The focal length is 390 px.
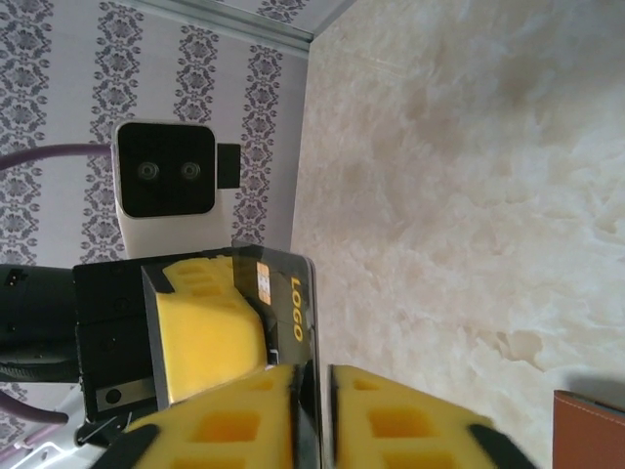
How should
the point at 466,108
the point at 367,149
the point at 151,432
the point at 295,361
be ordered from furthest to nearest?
the point at 367,149 → the point at 466,108 → the point at 295,361 → the point at 151,432

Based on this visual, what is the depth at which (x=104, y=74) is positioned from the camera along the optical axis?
2.193ft

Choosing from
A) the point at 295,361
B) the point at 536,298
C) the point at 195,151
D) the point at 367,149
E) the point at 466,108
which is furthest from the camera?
the point at 367,149

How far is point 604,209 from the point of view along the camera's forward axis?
0.252 meters

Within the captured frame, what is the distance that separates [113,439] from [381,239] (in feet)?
1.125

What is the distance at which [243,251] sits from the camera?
0.123 metres

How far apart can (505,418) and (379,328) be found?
184 millimetres

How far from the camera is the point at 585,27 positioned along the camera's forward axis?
271 millimetres

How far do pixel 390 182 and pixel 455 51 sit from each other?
0.516 ft

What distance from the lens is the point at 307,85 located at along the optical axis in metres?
0.746

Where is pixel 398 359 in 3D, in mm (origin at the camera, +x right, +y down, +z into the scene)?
(98, 136, 435)

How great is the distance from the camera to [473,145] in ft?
1.177

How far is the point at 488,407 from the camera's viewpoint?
0.322 meters

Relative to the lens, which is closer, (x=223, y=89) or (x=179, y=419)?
(x=179, y=419)

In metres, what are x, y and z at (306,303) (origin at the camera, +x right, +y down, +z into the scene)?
(-0.001, 0.015, 0.088)

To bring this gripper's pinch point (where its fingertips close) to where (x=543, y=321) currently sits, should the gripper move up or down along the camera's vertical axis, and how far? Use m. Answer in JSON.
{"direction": "down", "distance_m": 0.027}

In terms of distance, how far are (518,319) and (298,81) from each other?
67.2 centimetres

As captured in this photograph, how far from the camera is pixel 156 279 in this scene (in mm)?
133

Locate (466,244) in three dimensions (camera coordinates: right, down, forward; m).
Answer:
(0.143, 0.006, 0.357)

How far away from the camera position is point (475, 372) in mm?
338

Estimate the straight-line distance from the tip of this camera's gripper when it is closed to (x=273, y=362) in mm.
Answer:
20

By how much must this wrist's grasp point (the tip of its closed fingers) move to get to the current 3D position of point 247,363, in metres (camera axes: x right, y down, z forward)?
(-0.019, 0.001, 0.017)

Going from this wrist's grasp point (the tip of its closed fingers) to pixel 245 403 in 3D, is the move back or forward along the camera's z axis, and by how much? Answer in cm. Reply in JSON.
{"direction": "back", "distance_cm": 2.3}

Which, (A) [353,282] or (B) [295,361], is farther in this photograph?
(A) [353,282]

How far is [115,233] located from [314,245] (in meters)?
0.365

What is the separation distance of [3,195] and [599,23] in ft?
2.617

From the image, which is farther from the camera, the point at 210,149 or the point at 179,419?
the point at 210,149
